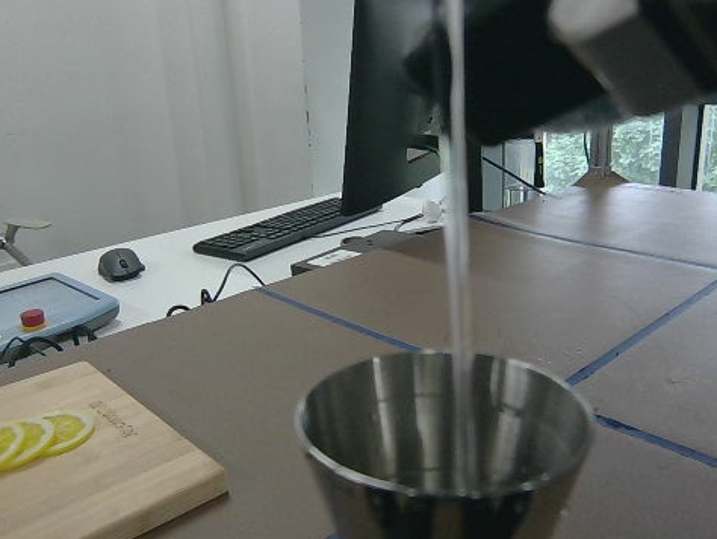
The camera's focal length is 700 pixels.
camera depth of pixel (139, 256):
1.36 metres
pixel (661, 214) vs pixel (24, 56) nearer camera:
pixel (661, 214)
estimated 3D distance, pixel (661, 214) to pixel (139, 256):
0.93 metres
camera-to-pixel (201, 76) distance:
2.68 metres
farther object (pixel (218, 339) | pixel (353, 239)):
pixel (353, 239)
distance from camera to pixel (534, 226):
1.04 metres
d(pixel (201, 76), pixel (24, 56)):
0.60 metres
